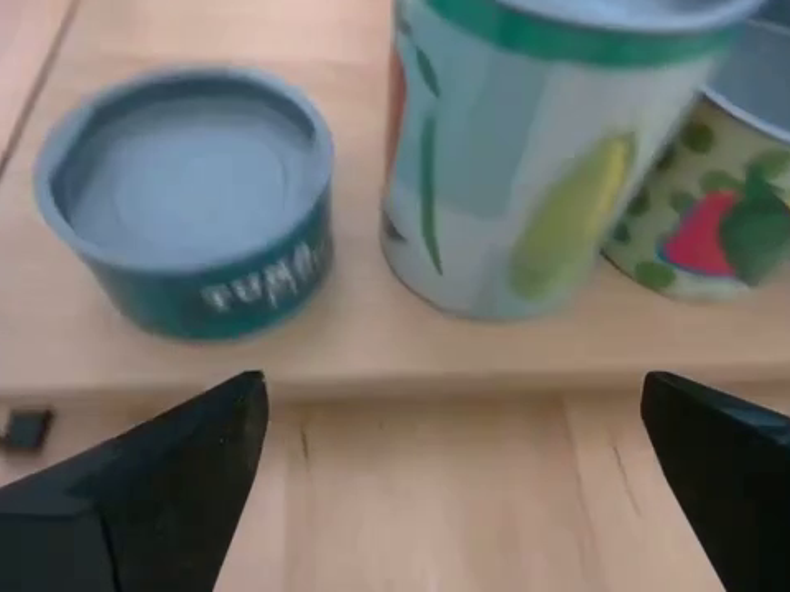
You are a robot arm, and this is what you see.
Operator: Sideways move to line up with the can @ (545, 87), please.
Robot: right 11 mm
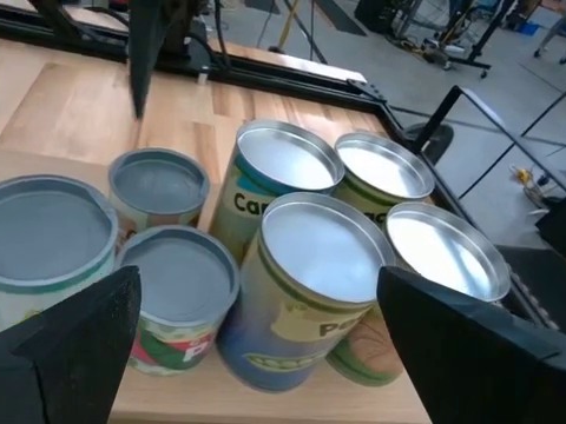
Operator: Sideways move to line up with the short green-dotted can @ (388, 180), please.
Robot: right 90 mm
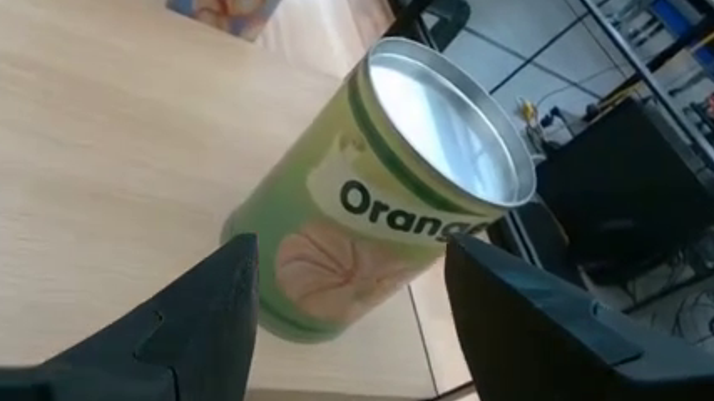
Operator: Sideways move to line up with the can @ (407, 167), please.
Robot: right 16 mm
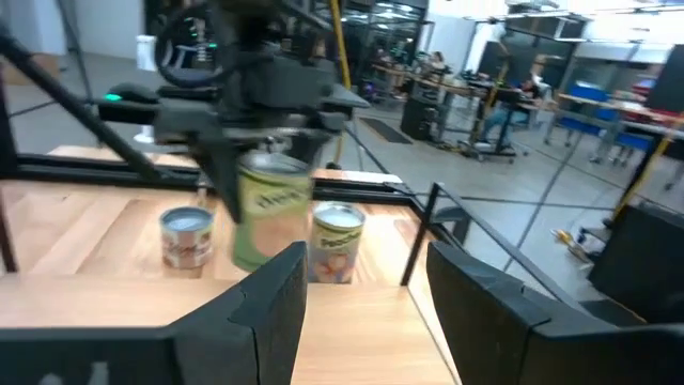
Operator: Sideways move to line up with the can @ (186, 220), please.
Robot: left 207 mm
